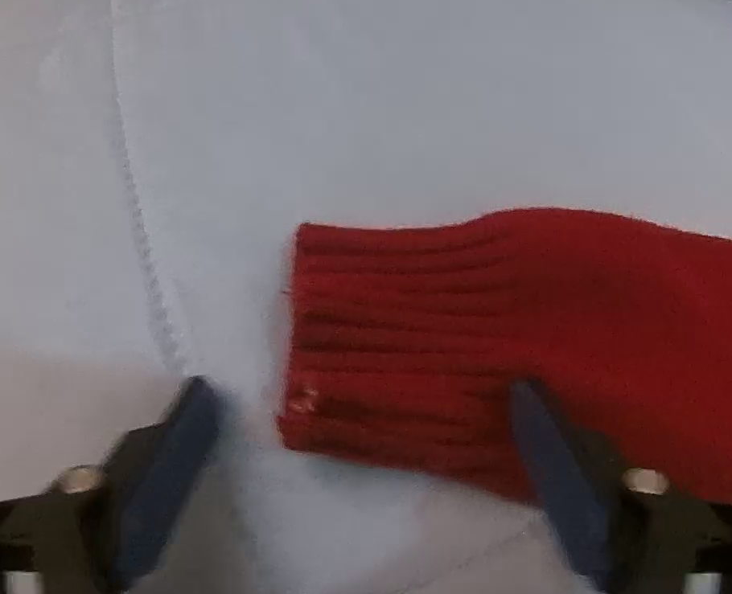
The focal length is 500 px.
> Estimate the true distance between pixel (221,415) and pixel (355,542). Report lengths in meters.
0.042 meters.
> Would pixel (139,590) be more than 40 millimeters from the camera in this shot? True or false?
True.
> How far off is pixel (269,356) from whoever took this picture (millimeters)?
119 millimeters.
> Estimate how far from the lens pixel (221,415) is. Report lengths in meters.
0.111 meters.
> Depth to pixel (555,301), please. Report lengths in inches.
5.0 inches.
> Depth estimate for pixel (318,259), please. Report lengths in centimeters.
13.0 centimeters.
